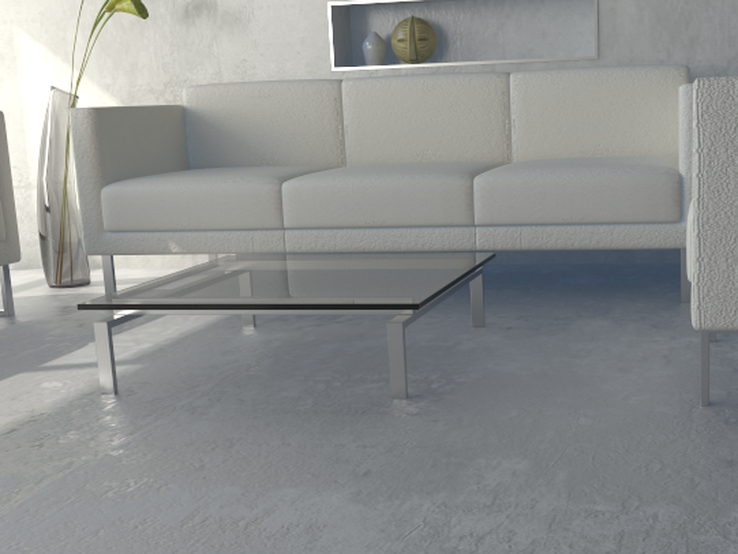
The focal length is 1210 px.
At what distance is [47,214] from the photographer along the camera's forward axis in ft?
13.7

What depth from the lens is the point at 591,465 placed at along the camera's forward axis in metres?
1.87

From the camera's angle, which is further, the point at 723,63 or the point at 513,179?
the point at 723,63

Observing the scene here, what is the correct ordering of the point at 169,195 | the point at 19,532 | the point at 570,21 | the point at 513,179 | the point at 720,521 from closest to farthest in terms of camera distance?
the point at 720,521 → the point at 19,532 → the point at 513,179 → the point at 169,195 → the point at 570,21

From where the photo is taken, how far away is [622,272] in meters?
3.92

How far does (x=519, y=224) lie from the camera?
3367 millimetres

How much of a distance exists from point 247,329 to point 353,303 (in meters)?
0.91

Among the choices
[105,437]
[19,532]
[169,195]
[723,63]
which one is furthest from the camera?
[723,63]

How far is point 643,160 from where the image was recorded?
3.48 meters

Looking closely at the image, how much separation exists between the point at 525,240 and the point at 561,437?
1391mm

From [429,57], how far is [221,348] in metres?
1.75

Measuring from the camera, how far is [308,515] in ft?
5.67

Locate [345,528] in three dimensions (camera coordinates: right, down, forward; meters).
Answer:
(-0.03, 0.35, 1.66)

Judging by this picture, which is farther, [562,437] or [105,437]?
[105,437]

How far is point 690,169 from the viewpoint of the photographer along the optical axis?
3.22 m

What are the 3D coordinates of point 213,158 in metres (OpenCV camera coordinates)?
(-0.53, -0.40, 4.26)

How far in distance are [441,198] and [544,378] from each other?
104 cm

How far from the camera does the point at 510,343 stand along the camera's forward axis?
287cm

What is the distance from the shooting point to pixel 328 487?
6.07 ft

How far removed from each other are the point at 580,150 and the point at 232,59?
4.38 ft

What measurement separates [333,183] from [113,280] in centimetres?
79

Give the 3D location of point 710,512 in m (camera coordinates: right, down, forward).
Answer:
(0.47, 0.33, 1.63)

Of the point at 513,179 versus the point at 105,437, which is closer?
the point at 105,437
